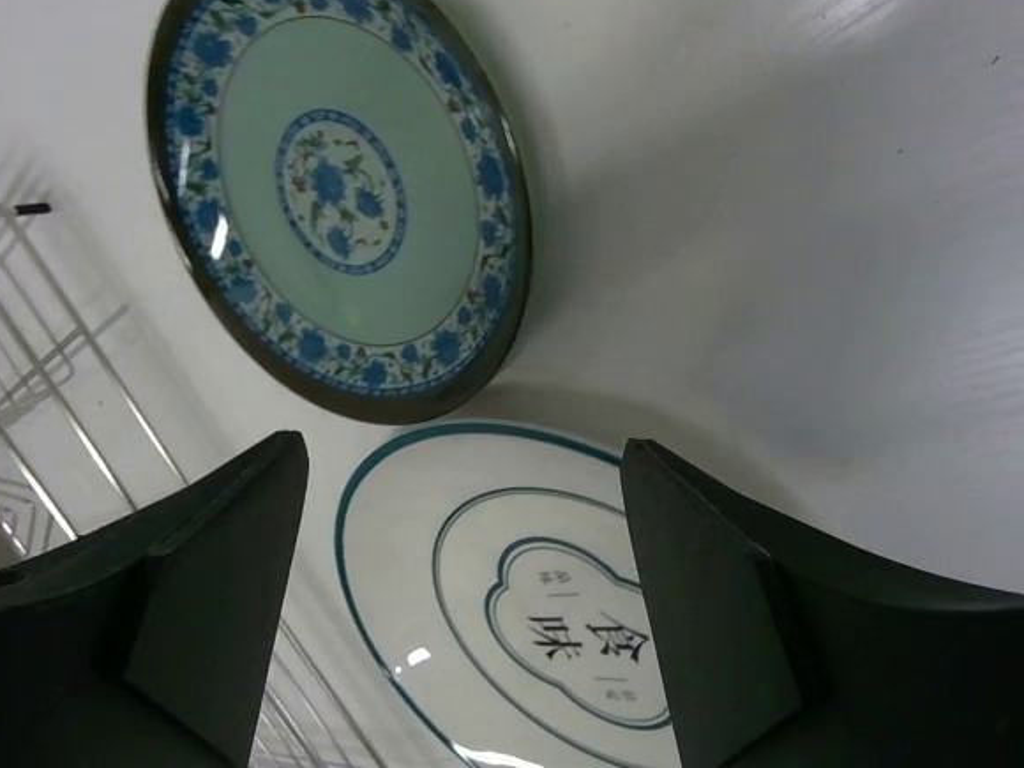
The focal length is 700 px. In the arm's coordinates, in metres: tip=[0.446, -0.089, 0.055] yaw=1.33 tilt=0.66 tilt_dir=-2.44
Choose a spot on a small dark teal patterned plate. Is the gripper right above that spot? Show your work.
Small dark teal patterned plate: at (339, 172)
Where the gripper would land: (587, 333)
Offset right in the image: about -0.087 m
Offset up in the image: about 0.036 m
Image right, in the arm's axes = (cos(yaw), sin(yaw)) = (cos(1.33), sin(1.33)) = (0.238, 0.971)
Image up, in the arm's axes = (-sin(yaw), cos(yaw)) = (-0.971, 0.238)
Move = offset right * image right + offset up * image up = -0.087 * (0.238, 0.971) + 0.036 * (-0.971, 0.238) = (-0.056, -0.076) m
Goal = tip + move = (0.446, -0.089) + (-0.056, -0.076) = (0.390, -0.165) m
Distance to move = sqrt((-0.056)^2 + (-0.076)^2) = 0.094 m
Lined up (within 0.02 m)? 0.094 >= 0.02, so no
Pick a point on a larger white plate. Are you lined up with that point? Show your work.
Larger white plate: at (488, 564)
Where the gripper would land: (587, 333)
Offset right in the image: about -0.032 m
Offset up in the image: about -0.107 m
Image right, in the arm's axes = (cos(yaw), sin(yaw)) = (cos(1.33), sin(1.33)) = (0.238, 0.971)
Image up, in the arm's axes = (-sin(yaw), cos(yaw)) = (-0.971, 0.238)
Move = offset right * image right + offset up * image up = -0.032 * (0.238, 0.971) + (-0.107) * (-0.971, 0.238) = (0.096, -0.057) m
Goal = tip + move = (0.446, -0.089) + (0.096, -0.057) = (0.542, -0.146) m
Distance to move = sqrt(0.096^2 + (-0.057)^2) = 0.112 m
Lined up (within 0.02 m)? 0.112 >= 0.02, so no
